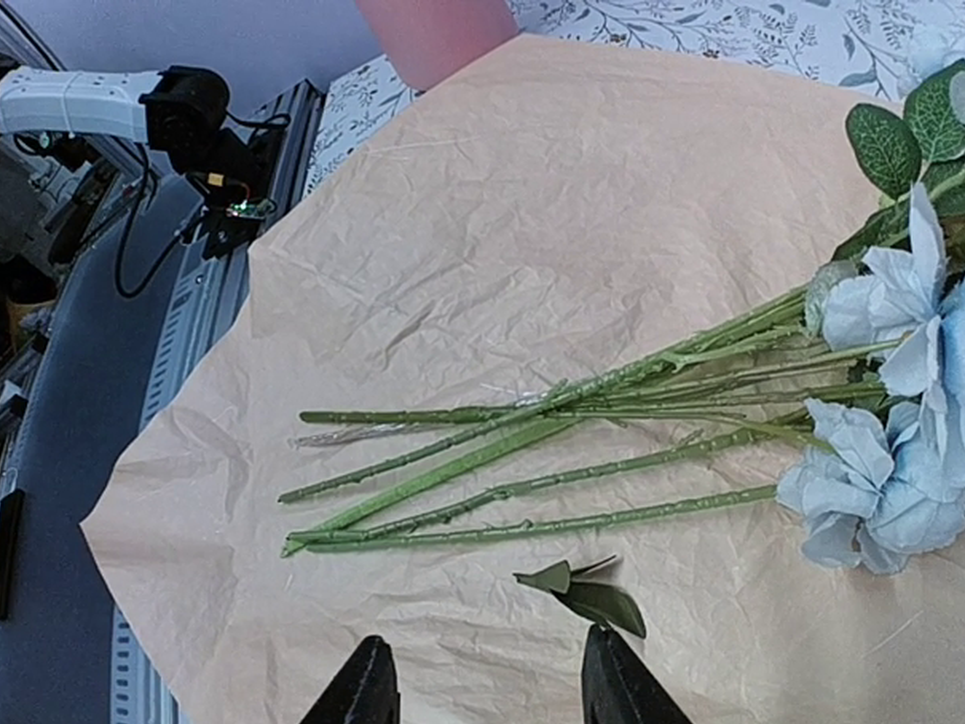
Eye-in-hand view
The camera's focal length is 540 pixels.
Input: If the photo were rotated 180 degrees, which side of the dark green leaf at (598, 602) would the blue bloom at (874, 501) be on, right or left?
Output: left
Input: Could a small rightward step, from the camera's view, help line the gripper up with the blue bloom?
Output: yes
